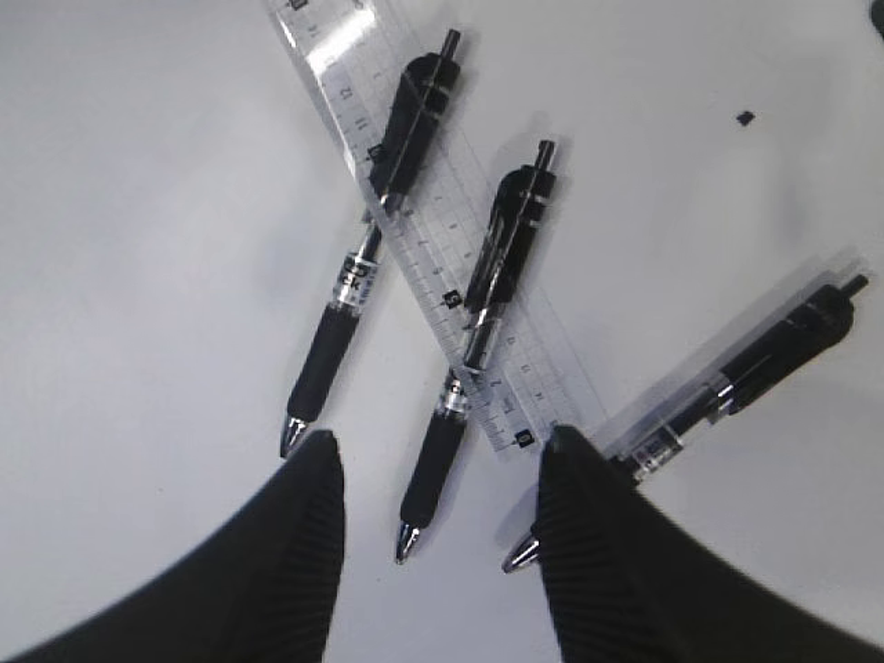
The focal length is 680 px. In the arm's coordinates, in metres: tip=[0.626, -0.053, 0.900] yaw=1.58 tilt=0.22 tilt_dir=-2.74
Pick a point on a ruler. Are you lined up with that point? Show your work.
Ruler: pixel (439, 252)
Going straight down, the gripper lands at: (458, 315)
Gap right in the picture ≈ -0.006 m
Gap up in the picture ≈ 0.020 m
Picture right, in the arm's axes = (cos(yaw), sin(yaw)) = (cos(1.58), sin(1.58)) = (-0.009, 1.000)
Picture up, in the arm's axes = (-sin(yaw), cos(yaw)) = (-1.000, -0.009)
Move = gap right · picture right + gap up · picture up = -0.006 · (-0.009, 1.000) + 0.020 · (-1.000, -0.009) = (-0.020, -0.006) m
Goal = tip + move = (0.626, -0.053) + (-0.020, -0.006) = (0.606, -0.059) m
Distance to move = √((-0.020)² + (-0.006)²) = 0.021 m
Lined up (within 0.02 m)? 0.021 ≥ 0.02, so no
